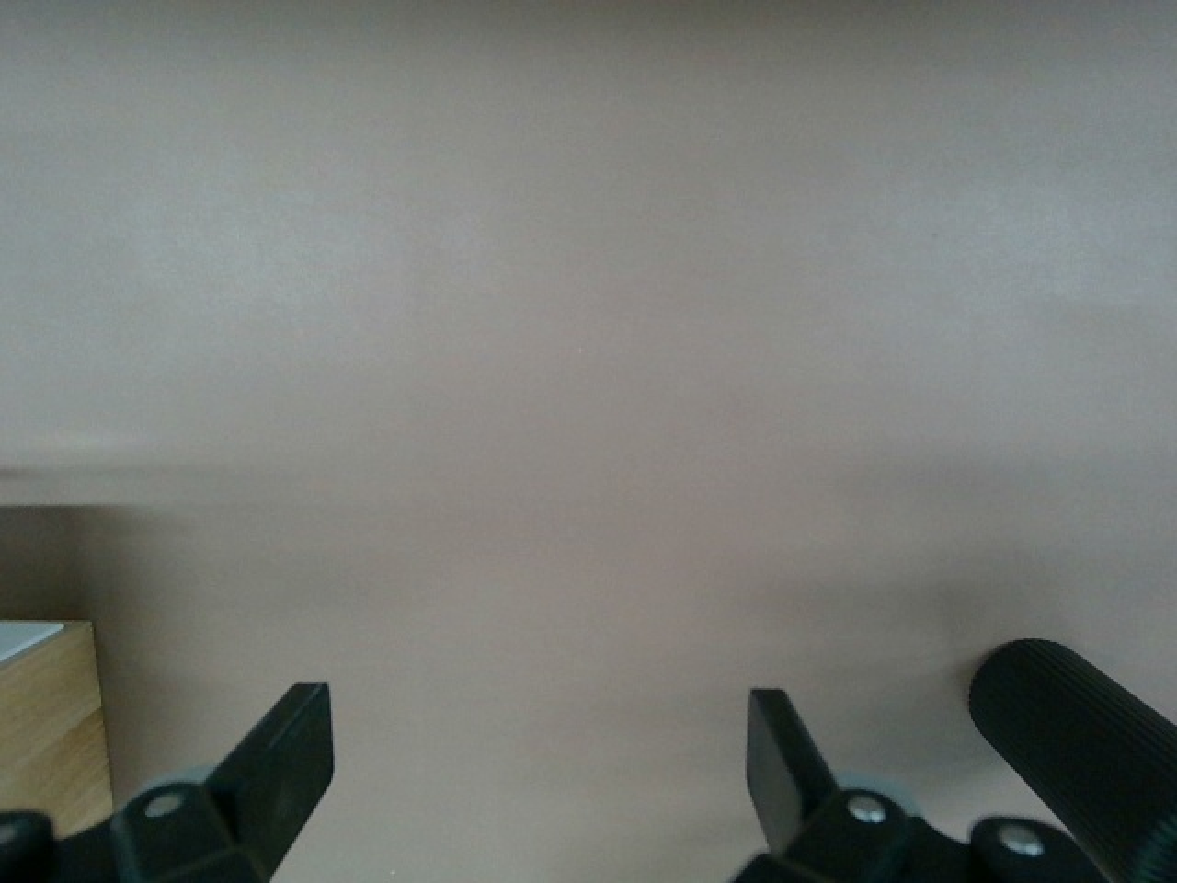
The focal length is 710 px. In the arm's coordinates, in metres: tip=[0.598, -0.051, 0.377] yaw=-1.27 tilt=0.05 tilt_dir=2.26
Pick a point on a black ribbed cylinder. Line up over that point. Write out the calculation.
Black ribbed cylinder: pixel (1085, 744)
Going straight down, the gripper lands at: (595, 457)
Error right in the image ≈ 0.301 m
Error up in the image ≈ -0.164 m
Image right, in the arm's axes = (cos(yaw), sin(yaw)) = (cos(-1.27), sin(-1.27)) = (0.296, -0.955)
Image up, in the arm's axes = (-sin(yaw), cos(yaw)) = (0.955, 0.296)
Move = error right · image right + error up · image up = 0.301 · (0.296, -0.955) + (-0.164) · (0.955, 0.296) = (-0.068, -0.336) m
Goal = tip + move = (0.598, -0.051) + (-0.068, -0.336) = (0.530, -0.387) m
Length of the move = √((-0.068)² + (-0.336)²) = 0.343 m
Lined up already (within 0.02 m)? 0.343 ≥ 0.02, so no
